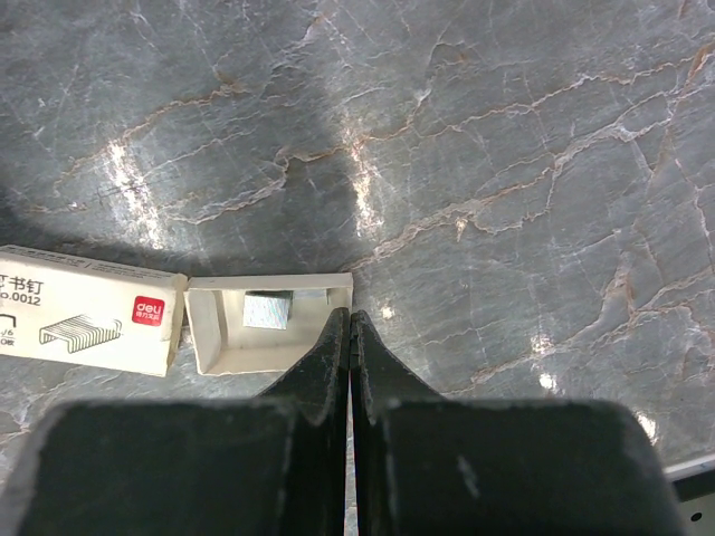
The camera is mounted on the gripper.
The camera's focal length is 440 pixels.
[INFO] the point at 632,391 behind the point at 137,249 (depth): 5.6 centimetres
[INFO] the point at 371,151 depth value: 14.0 centimetres
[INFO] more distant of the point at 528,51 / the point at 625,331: the point at 625,331
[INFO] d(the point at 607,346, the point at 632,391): 3.2 centimetres
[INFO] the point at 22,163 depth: 12.6 centimetres
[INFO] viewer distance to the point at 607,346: 18.4 centimetres
